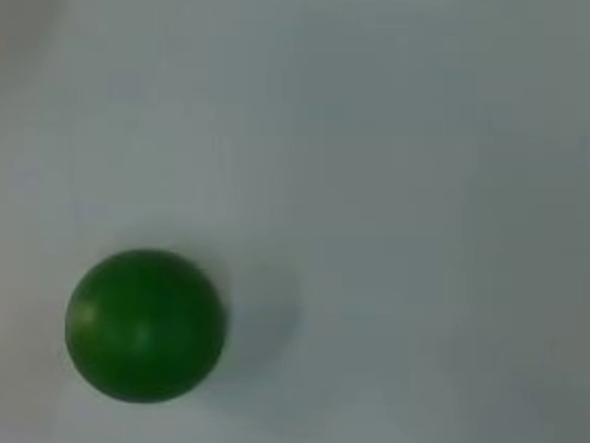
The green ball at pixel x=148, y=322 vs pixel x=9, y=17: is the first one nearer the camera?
Yep
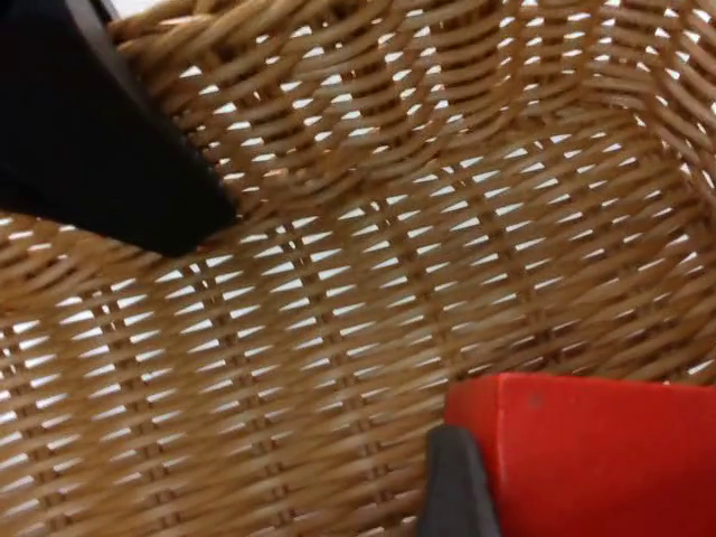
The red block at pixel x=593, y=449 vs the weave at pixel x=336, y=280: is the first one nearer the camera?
Yep
